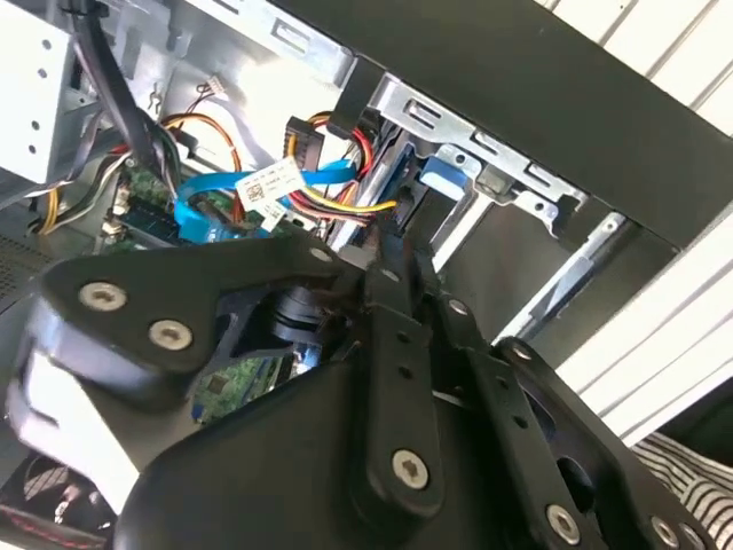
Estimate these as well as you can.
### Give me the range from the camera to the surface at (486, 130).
Roughly 14.5 cm from the viewpoint.

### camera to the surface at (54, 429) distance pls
About 7.0 cm from the camera.

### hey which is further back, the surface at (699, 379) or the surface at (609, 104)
It's the surface at (699, 379).

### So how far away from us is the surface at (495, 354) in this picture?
It's about 11.6 cm away.

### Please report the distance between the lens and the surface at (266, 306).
Roughly 10.8 cm.

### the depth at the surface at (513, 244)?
26.4 cm, roughly.

